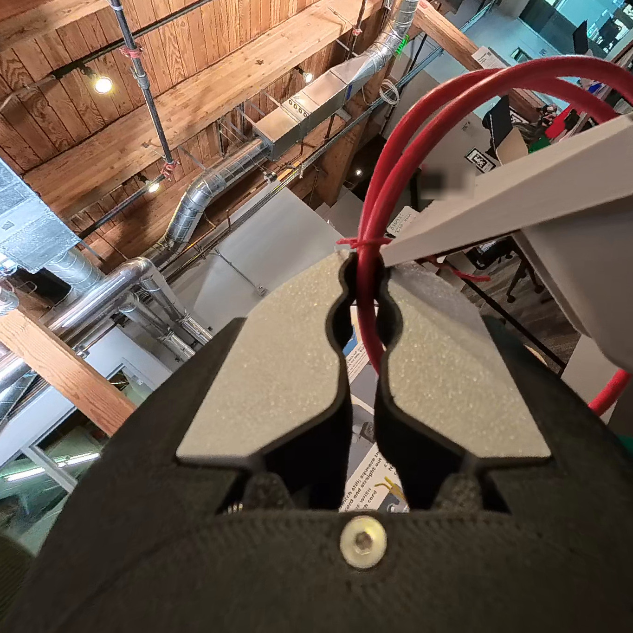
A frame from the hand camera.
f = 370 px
(1) What's the camera depth reading for point (x=93, y=444)?
[A] 3.4 m [B] 5.1 m
Solution: [B]
(2) What's the camera depth reading for point (x=537, y=350)?
[A] 4.7 m [B] 2.2 m [C] 1.0 m
Solution: [B]
(3) What's the camera depth reading for point (x=529, y=100)?
[A] 6.2 m [B] 3.7 m
Solution: [B]
(4) What's the camera depth reading for point (x=13, y=300)?
[A] 3.5 m [B] 1.6 m [C] 2.4 m
Solution: [C]
(5) What's the camera depth reading for point (x=256, y=204)?
[A] 2.5 m [B] 4.9 m
Solution: [B]
(6) Would you say point (x=423, y=348) sits under 0.11 m away from the camera?
[A] No [B] Yes
Solution: [B]
(7) If you stretched a string from point (x=537, y=350) straight to point (x=423, y=348), how long would it be?
[A] 2.5 m [B] 3.7 m [C] 5.5 m
Solution: [A]
